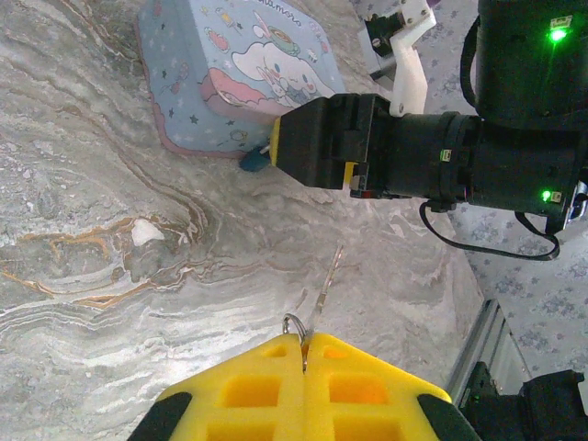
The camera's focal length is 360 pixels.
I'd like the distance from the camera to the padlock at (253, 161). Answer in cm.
30.7 centimetres.
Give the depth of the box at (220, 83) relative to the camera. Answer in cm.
22.7 centimetres.
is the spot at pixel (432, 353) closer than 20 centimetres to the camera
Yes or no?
No.
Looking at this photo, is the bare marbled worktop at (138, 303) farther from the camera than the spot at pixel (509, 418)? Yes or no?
No.
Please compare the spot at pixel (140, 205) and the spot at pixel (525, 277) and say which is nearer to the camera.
The spot at pixel (140, 205).
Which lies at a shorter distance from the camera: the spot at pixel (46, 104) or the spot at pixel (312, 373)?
The spot at pixel (312, 373).
